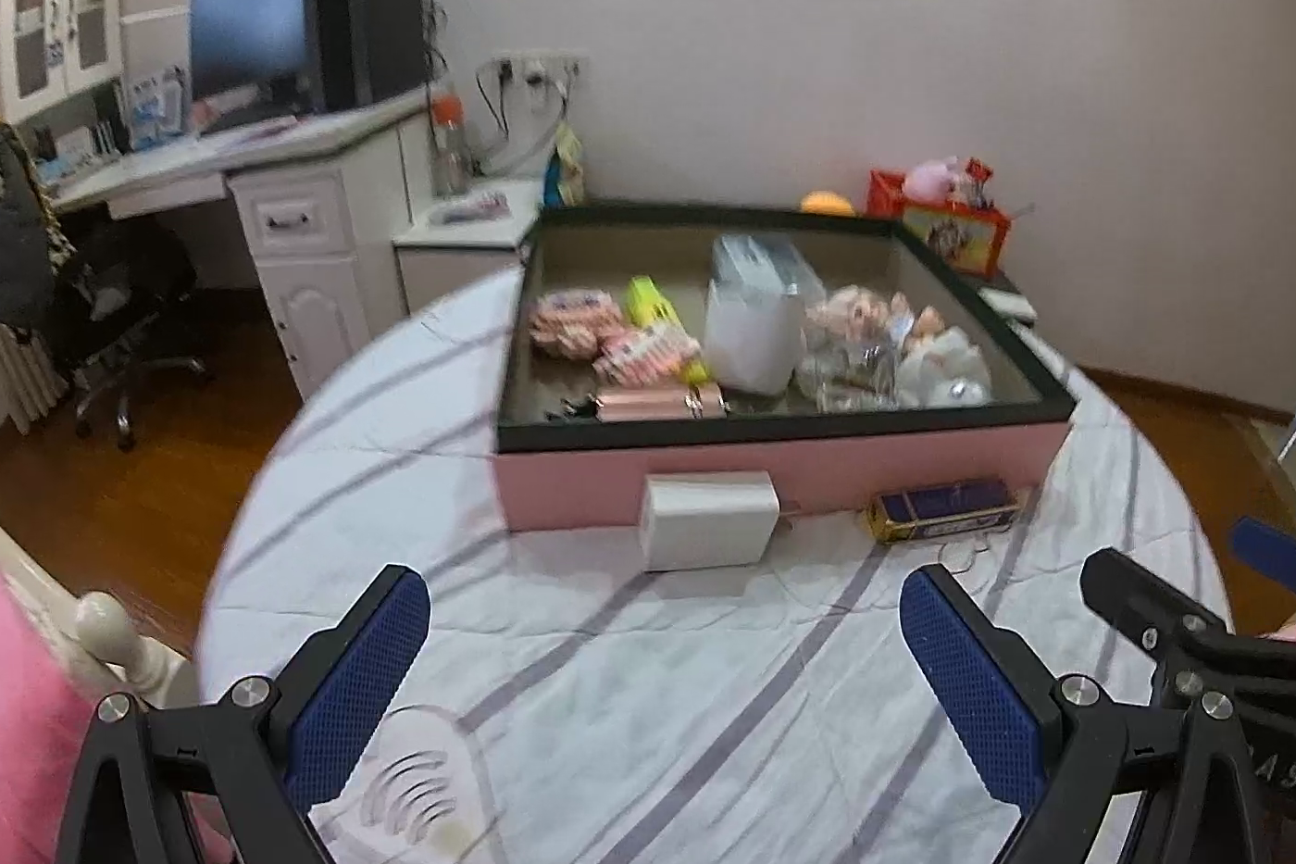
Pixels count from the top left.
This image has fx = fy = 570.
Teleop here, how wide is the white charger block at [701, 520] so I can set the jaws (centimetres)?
Somewhere near 5.2 cm.
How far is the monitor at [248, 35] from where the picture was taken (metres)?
It's 0.974 m away.
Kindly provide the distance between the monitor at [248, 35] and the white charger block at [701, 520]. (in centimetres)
Estimated: 169.6 cm.
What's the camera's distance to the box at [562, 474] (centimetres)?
It's 21.7 cm away.
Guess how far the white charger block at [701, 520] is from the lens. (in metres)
It's about 0.208 m away.
